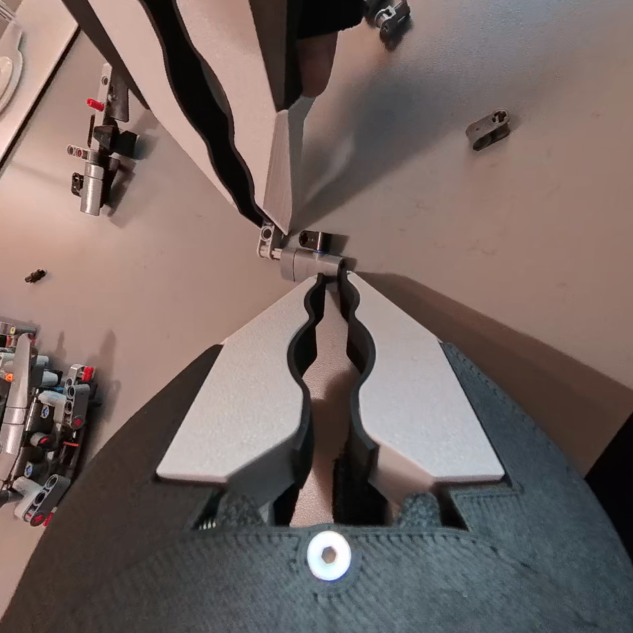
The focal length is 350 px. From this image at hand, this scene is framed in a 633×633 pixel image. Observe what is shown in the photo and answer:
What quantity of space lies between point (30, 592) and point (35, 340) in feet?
0.859

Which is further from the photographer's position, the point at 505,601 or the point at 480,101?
the point at 480,101

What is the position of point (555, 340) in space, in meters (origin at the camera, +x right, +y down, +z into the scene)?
(0.081, 0.008, 0.113)

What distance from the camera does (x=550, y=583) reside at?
4.5 cm

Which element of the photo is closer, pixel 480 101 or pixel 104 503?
pixel 104 503

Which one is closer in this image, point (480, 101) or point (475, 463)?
point (475, 463)

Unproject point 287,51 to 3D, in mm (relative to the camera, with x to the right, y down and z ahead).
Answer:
(-8, -75, 99)

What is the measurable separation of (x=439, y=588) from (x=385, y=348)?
54 mm

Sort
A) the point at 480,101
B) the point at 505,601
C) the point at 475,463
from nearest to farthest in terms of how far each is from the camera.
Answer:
the point at 505,601 → the point at 475,463 → the point at 480,101

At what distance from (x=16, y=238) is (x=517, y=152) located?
37.1 centimetres

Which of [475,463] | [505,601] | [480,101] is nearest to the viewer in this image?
[505,601]

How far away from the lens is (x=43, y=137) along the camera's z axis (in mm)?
320

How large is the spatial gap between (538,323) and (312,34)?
0.397ft

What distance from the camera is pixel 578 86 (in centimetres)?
12.5

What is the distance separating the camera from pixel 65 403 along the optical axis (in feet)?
0.647

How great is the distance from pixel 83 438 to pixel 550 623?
0.239 metres

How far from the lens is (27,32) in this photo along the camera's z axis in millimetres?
379

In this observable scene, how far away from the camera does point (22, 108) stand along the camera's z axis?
343 millimetres

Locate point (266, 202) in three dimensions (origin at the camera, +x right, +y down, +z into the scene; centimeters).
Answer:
(-2.0, -4.8, 14.7)

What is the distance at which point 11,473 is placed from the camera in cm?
20.2

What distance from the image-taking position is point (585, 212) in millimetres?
116

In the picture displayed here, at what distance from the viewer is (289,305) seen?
0.366ft

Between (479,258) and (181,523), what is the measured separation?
124mm
